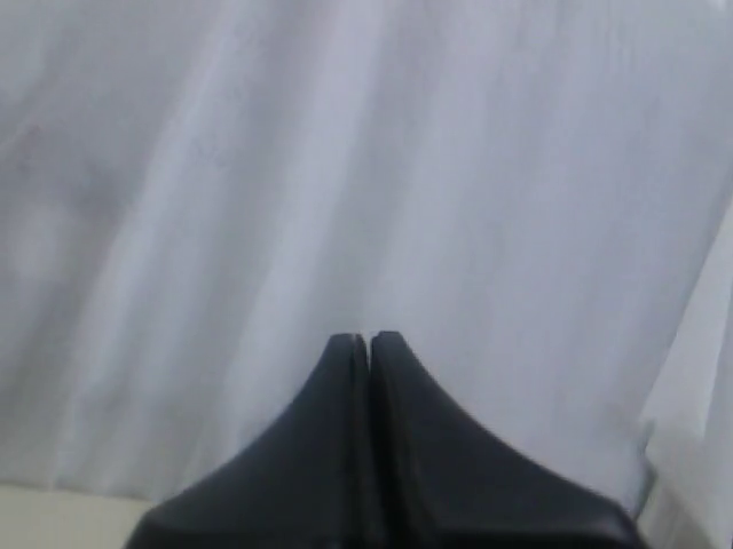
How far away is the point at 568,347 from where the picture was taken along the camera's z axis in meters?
0.843

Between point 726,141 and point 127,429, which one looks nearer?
point 127,429

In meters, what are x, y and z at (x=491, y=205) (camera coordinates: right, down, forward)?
(0.172, -0.059, 0.760)

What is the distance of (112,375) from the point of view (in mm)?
638

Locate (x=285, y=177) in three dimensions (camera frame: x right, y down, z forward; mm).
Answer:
(-92, -84, 661)

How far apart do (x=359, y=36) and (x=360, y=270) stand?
0.281m

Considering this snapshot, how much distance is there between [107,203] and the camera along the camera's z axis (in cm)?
59.1

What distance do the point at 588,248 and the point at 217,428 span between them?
562mm

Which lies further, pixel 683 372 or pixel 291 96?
pixel 683 372

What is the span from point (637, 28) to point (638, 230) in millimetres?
281

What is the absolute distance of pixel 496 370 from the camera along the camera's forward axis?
81.5 centimetres

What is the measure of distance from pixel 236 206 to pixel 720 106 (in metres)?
0.720

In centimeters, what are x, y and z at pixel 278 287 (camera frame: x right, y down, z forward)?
(-10.4, 4.7, 68.5)

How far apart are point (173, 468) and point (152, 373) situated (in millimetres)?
123

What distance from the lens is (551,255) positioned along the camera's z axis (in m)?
0.805

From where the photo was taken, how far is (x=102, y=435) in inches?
25.26

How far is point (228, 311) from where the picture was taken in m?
0.669

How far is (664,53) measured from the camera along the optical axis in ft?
2.598

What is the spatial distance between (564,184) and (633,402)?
1.185 feet

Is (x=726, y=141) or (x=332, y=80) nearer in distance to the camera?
(x=332, y=80)

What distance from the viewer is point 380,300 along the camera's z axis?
0.735m
